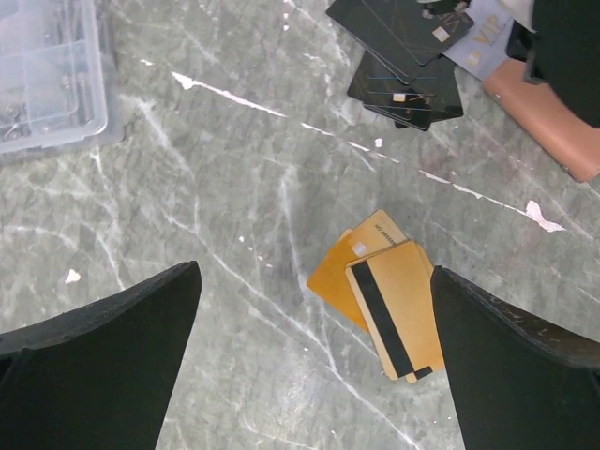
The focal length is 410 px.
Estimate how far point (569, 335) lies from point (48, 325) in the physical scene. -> Close to 4.5 inches.
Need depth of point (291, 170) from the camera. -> It's 12.4 inches away.
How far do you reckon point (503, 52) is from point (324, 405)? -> It's about 11.8 inches.
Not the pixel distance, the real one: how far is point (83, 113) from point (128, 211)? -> Approximately 3.0 inches.
